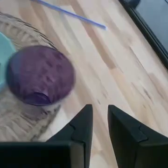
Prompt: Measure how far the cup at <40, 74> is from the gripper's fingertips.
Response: 4.8in

